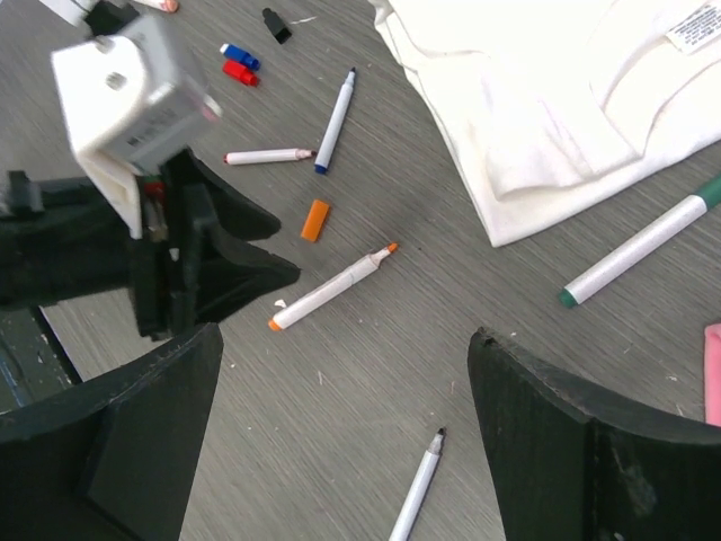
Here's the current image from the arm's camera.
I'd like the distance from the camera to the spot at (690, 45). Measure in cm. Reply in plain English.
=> From the viewpoint of this photo, the spot at (690, 45) is 27.5 centimeters away.
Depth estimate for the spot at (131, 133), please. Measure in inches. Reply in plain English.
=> In this image, the depth of the spot at (131, 133) is roughly 6.2 inches.
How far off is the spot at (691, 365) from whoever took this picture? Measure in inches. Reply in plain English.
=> Looking through the camera, the spot at (691, 365) is about 10.5 inches away.
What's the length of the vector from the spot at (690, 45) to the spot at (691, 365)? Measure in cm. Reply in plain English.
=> Measured in 3D, the distance from the spot at (690, 45) to the spot at (691, 365) is 17.8 centimeters.
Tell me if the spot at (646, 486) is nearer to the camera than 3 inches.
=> Yes.
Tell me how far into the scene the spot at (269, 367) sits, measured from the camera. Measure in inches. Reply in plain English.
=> The spot at (269, 367) is at a depth of 14.4 inches.
